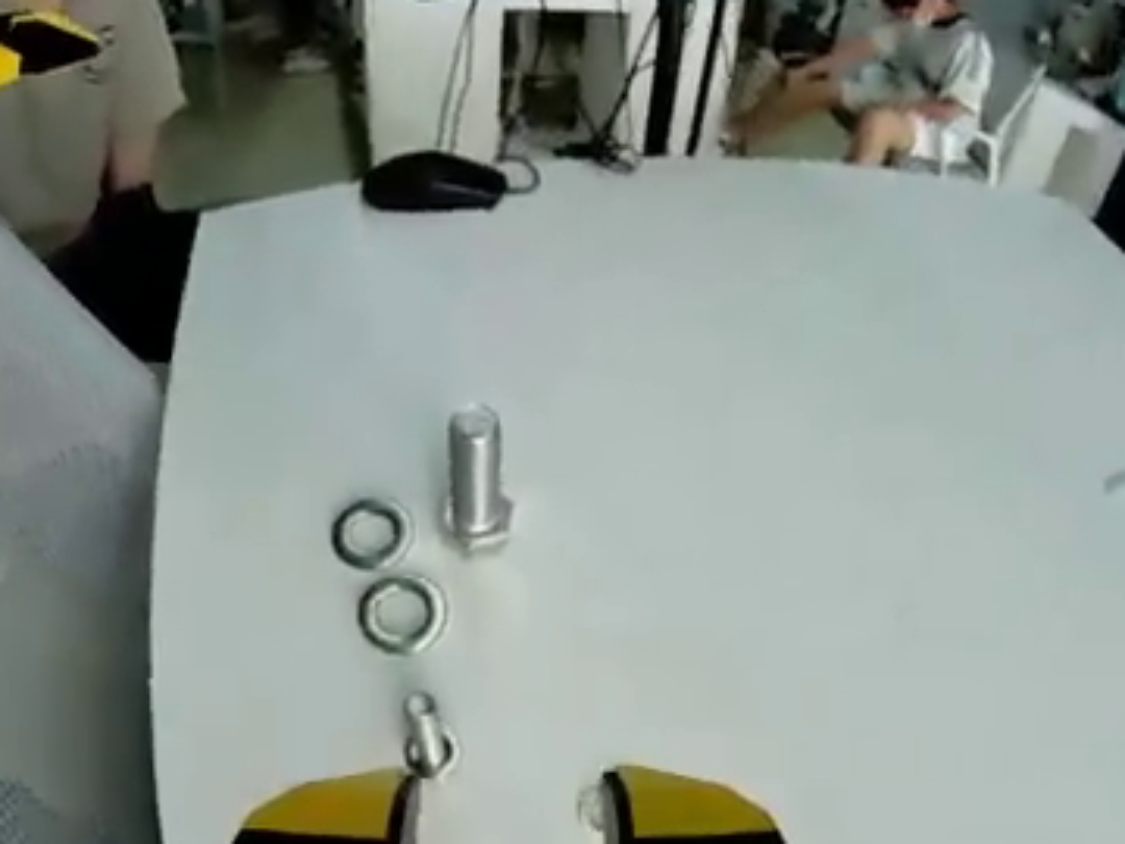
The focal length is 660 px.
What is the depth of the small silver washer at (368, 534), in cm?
29.6
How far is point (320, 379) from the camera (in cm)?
35.7
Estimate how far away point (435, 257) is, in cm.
43.4
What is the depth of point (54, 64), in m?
0.184
